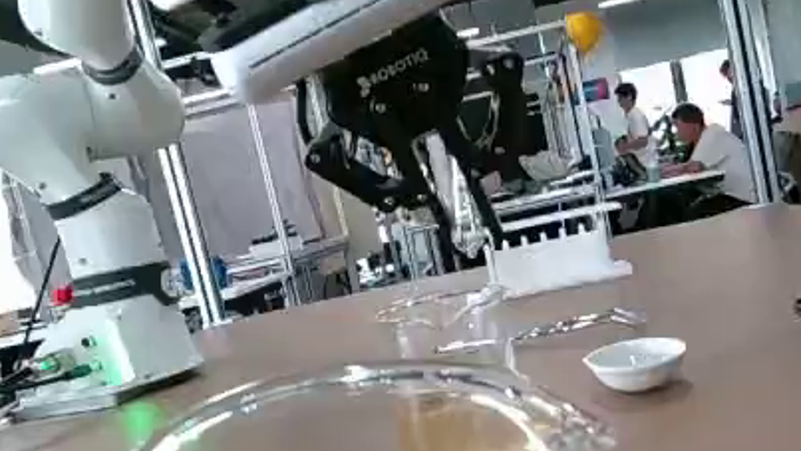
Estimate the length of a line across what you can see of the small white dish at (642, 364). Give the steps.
Physical size ≈ 6.0 cm
Edges: (587, 365), (680, 365)
Size in the image = 680 - 587 = 93 px
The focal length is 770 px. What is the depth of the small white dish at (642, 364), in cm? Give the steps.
Distance = focal length * physical size / size in the image = 770 * 6.0 / 93 = 49.7 cm
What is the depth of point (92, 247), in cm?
90.1
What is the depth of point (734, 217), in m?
1.454
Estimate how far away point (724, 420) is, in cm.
43.2
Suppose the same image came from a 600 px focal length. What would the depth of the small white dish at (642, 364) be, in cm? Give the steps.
Distance = focal length * physical size / size in the image = 600 * 6.0 / 93 = 38.7 cm
